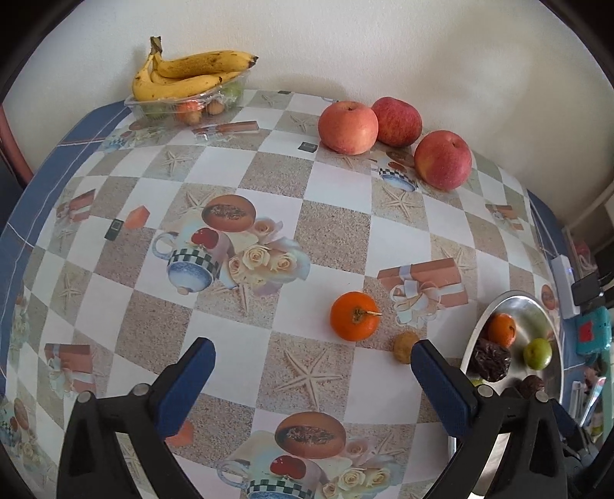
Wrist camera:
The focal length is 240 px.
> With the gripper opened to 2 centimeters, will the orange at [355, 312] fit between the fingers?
no
